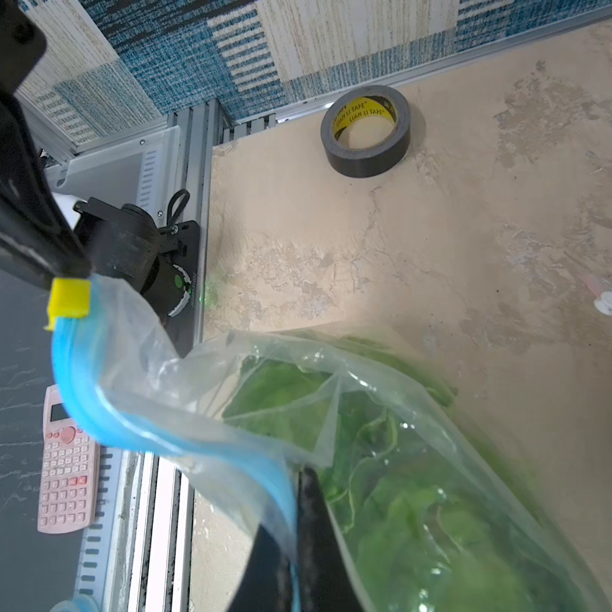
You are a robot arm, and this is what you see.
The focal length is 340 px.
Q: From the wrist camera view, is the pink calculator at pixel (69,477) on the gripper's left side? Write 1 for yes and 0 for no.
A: 1
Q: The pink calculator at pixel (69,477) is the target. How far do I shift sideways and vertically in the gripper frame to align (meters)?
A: left 0.257, then down 0.252
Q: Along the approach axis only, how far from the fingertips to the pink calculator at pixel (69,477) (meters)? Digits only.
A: 0.202
